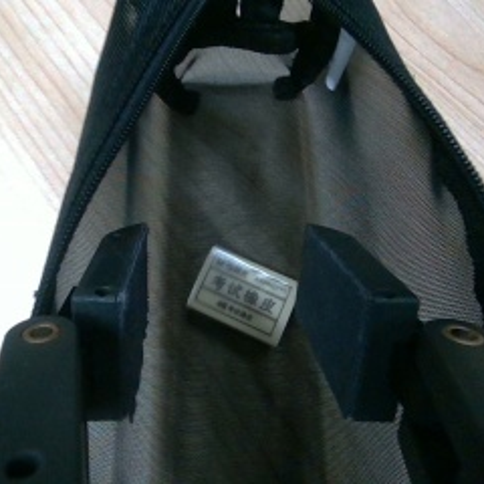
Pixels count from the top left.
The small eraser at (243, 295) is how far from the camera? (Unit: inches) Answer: Looks like 5.9 inches.
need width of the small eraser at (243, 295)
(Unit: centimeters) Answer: Approximately 2.3 centimeters.
